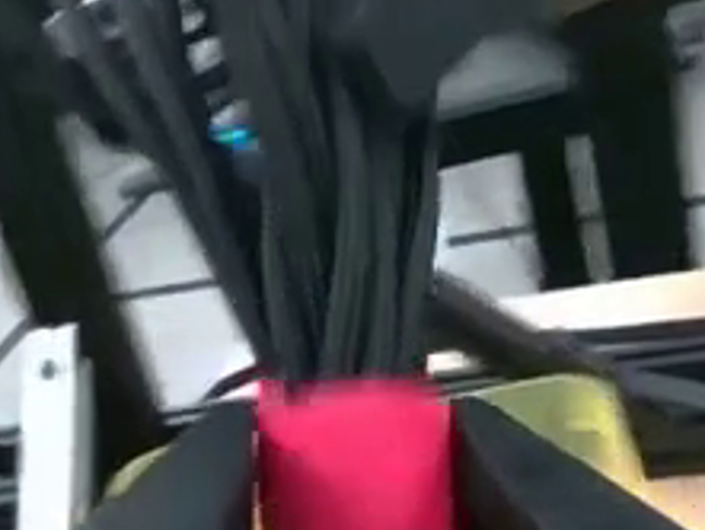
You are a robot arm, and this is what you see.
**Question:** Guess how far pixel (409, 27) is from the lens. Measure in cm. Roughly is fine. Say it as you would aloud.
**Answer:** eleven centimetres

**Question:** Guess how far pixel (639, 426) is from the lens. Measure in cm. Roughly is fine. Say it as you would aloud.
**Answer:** forty-two centimetres

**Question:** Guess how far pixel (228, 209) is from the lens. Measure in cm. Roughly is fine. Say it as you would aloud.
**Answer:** ten centimetres

